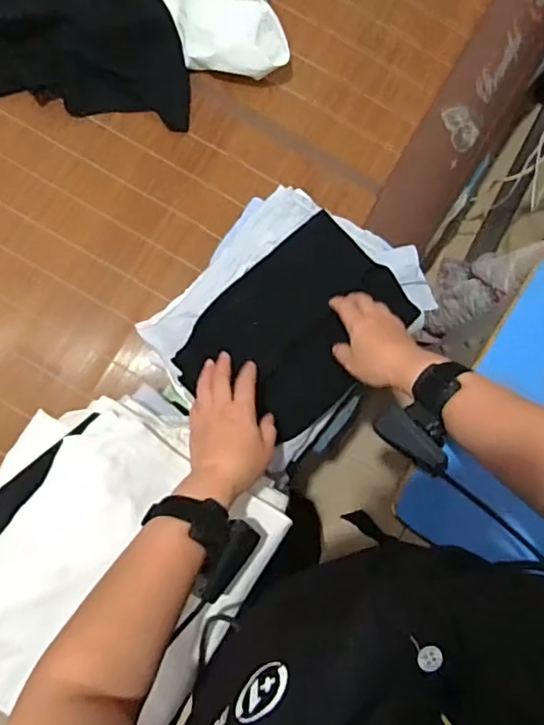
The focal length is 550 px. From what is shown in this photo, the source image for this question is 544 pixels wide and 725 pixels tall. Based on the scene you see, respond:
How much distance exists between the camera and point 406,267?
69.2 centimetres

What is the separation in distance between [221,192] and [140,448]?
0.494 meters

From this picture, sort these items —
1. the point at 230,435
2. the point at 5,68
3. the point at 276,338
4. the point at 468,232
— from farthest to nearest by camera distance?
the point at 468,232 → the point at 5,68 → the point at 276,338 → the point at 230,435

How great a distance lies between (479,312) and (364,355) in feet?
1.507

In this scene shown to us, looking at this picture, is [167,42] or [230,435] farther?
[167,42]

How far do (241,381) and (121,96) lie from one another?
0.600m

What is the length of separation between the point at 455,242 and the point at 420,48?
51.1 centimetres

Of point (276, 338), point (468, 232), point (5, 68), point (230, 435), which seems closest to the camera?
point (230, 435)

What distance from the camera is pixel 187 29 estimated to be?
86.5 centimetres

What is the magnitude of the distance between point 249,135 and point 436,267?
0.584 meters

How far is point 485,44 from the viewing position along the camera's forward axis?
3.105ft

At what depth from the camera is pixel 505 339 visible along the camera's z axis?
0.559 metres

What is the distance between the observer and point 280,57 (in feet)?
2.814

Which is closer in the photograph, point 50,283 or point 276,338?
point 276,338

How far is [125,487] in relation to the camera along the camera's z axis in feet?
1.856

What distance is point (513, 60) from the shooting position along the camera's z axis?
37.62 inches

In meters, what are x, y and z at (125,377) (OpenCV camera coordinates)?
(-0.225, 0.018, 0.873)

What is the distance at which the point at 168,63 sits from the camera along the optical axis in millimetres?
884

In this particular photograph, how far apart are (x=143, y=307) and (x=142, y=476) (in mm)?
374

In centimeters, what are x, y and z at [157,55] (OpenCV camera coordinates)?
(-18.3, -50.3, 87.9)

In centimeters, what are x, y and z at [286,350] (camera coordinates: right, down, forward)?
(2.0, -1.9, 66.8)

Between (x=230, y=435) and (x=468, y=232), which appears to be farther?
(x=468, y=232)

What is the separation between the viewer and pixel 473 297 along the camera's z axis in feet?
3.037
